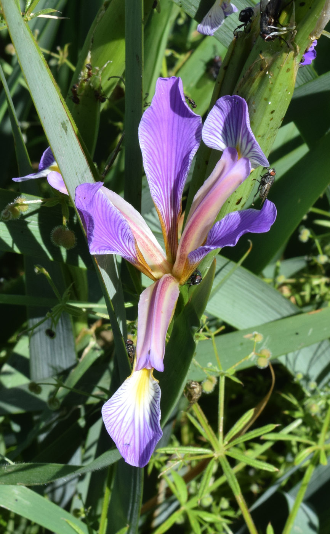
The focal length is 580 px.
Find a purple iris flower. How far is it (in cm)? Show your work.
Position in the image: (181, 256)
Endpoints: (123, 456), (181, 82)
Size in pixels = √((181 − 123)² + (456 − 82)²) = 378 px
Actual size ≈ 7.4 cm
Distance = focal length × actual size ÷ size in pixels = 580 × 7.4 ÷ 378 = 11.4 cm
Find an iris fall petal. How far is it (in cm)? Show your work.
Position in the image: (135, 417)
Endpoints: (133, 465), (137, 371)
Size in pixels = √((137 − 133)² + (465 − 371)²) = 94 px
Actual size ≈ 1.8 cm
Distance = focal length × actual size ÷ size in pixels = 580 × 1.8 ÷ 94 = 11.1 cm
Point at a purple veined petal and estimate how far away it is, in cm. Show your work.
Position in the image: (169, 152)
Endpoints: (169, 78), (169, 259)
Size in pixels = 259 − 78 = 181 px
Actual size ≈ 3.6 cm
Distance = focal length × actual size ÷ size in pixels = 580 × 3.6 ÷ 181 = 11.5 cm
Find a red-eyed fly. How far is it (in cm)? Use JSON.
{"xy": [265, 185], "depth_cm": 12.5}
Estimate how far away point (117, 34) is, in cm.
13.1
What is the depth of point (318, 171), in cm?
15.0
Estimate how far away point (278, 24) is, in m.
0.106
